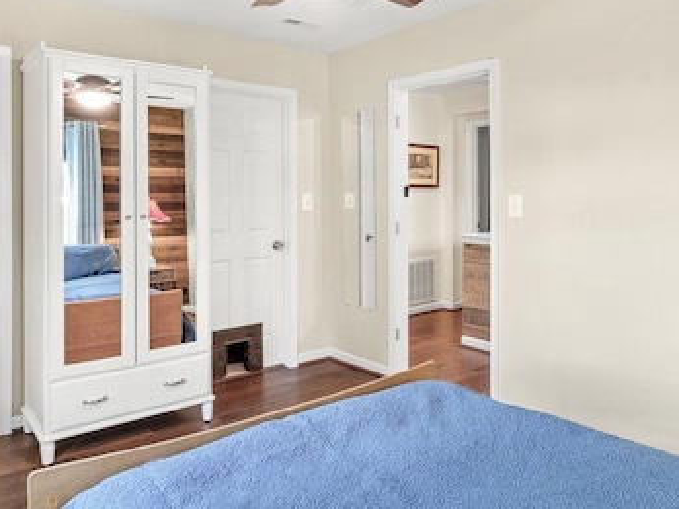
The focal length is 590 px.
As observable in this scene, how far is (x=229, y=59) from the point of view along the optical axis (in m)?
4.17

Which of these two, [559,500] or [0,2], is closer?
[559,500]

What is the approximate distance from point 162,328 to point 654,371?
253 cm

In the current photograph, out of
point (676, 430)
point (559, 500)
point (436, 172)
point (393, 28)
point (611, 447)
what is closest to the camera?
point (559, 500)

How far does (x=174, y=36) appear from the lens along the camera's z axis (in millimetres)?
3927

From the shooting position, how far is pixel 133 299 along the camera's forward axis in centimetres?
324

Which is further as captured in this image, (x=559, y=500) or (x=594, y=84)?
(x=594, y=84)

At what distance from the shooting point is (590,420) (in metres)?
2.88

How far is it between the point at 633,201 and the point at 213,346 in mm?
2882

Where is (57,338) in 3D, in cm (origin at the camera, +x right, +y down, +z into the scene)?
(-136, 41, 305)

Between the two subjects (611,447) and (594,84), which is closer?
(611,447)

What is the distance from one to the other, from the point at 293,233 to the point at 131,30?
66.3 inches

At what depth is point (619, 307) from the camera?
274 cm

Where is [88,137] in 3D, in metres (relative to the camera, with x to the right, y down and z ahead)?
(-1.23, -0.59, 3.10)

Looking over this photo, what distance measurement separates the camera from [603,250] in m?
2.80

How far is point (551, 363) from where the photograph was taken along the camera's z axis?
306cm

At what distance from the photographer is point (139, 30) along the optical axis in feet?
12.4

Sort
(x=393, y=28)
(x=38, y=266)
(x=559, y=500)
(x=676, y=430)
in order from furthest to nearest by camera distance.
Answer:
1. (x=393, y=28)
2. (x=38, y=266)
3. (x=676, y=430)
4. (x=559, y=500)

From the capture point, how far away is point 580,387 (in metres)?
2.92

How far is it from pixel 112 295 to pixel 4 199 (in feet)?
2.71

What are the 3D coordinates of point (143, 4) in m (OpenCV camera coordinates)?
(-1.12, -1.45, 3.57)

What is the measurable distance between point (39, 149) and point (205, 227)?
0.90 meters

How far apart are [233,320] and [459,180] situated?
325 cm
